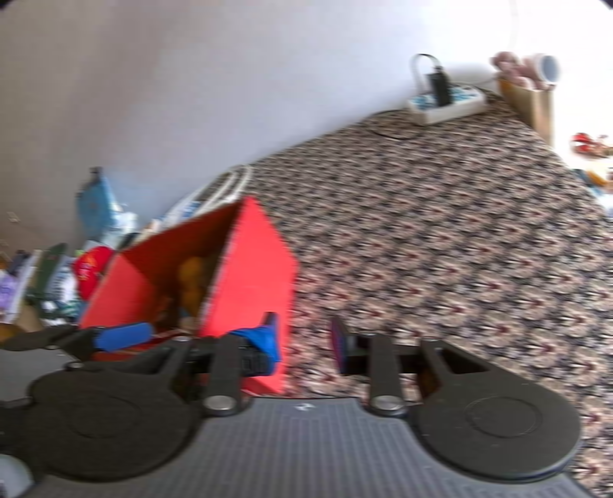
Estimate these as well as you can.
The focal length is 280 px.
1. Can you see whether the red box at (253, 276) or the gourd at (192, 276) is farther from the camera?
The gourd is more distant.
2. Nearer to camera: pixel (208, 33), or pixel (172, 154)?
Pixel (208, 33) is closer.
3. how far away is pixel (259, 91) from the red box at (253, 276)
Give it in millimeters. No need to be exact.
Estimated: 533 mm.
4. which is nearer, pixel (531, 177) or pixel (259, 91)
Pixel (531, 177) is nearer.
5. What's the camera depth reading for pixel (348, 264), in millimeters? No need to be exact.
The depth is 360 mm.
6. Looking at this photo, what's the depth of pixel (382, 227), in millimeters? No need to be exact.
About 376 mm from the camera.
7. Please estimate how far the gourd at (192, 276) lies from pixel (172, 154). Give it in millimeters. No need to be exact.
Approximately 538 mm.
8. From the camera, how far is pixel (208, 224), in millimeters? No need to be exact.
Estimated at 361 mm.
